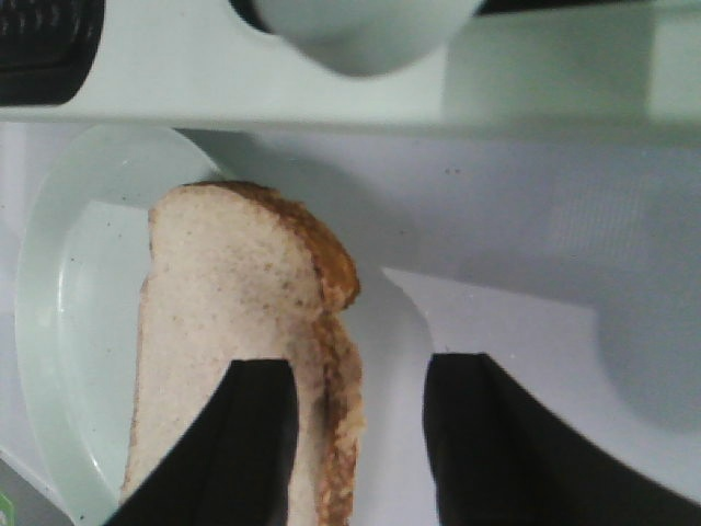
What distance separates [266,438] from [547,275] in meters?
0.09

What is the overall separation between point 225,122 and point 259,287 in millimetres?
48

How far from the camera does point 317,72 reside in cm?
11.4

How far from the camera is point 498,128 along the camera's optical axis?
9.5 centimetres

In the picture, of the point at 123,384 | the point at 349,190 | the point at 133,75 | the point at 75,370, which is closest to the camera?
the point at 133,75

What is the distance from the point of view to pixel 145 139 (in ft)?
0.70

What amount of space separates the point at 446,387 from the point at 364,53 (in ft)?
0.20

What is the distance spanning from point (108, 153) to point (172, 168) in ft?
0.12

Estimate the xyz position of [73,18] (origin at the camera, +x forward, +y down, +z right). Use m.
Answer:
(0.162, -0.069, -0.082)

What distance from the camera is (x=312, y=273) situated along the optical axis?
14.3cm

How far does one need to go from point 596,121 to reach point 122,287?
8.90 inches

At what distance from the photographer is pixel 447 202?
16.2cm

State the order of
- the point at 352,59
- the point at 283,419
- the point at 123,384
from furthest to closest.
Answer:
1. the point at 123,384
2. the point at 283,419
3. the point at 352,59

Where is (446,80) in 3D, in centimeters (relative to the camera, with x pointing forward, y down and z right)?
(9.8, -3.1, 1.8)

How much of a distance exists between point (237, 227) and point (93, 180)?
123 millimetres

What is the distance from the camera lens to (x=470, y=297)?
0.521 ft

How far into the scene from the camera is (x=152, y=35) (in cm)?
14.8

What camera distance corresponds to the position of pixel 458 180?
160 mm

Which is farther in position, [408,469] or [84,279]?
[84,279]

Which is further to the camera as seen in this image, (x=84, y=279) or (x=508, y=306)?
(x=84, y=279)

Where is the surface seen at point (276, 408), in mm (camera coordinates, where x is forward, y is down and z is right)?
(97, 28, -13)

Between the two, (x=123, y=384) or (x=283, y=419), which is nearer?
(x=283, y=419)

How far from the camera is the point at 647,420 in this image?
133mm
